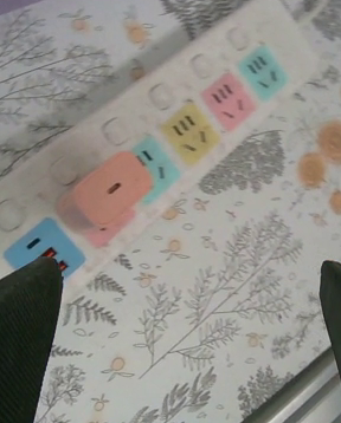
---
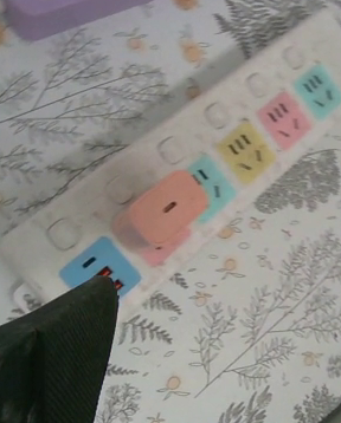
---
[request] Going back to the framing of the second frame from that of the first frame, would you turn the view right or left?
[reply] left
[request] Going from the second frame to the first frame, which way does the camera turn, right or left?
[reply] right
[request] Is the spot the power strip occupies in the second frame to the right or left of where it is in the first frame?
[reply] right
